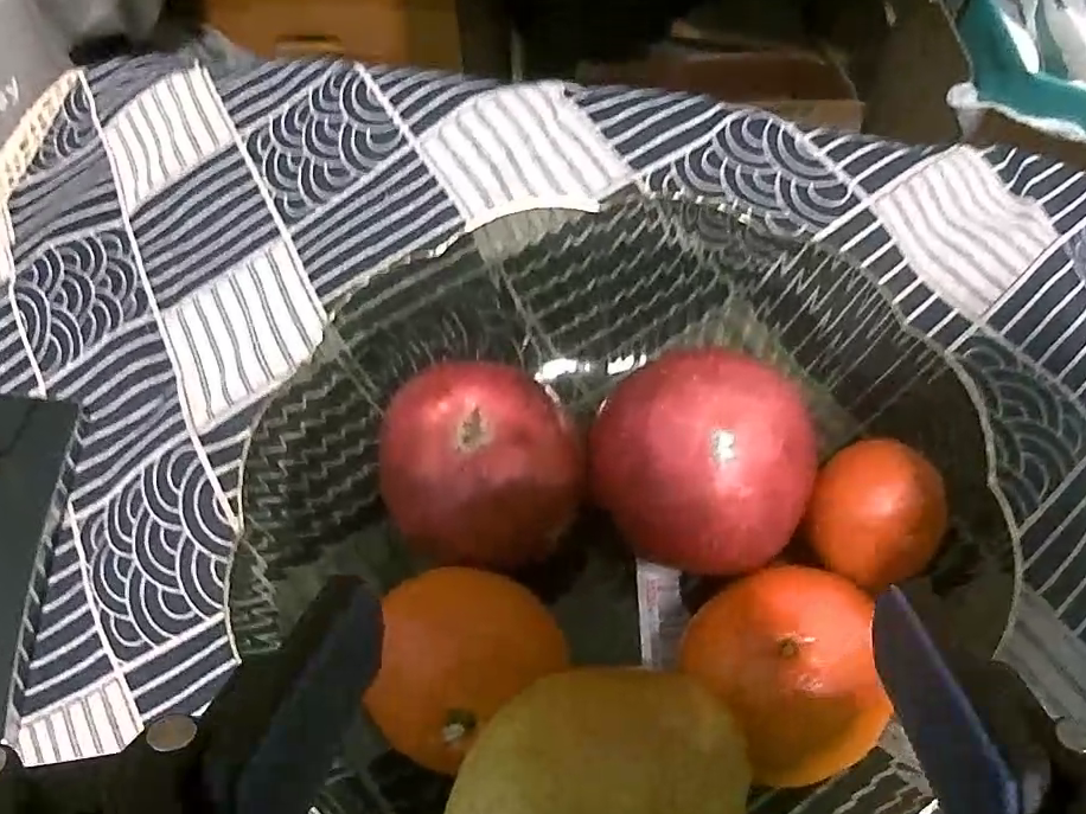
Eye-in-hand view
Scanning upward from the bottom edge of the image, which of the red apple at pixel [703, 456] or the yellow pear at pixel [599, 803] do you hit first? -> the yellow pear
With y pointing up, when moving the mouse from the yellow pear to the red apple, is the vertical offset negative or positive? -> positive
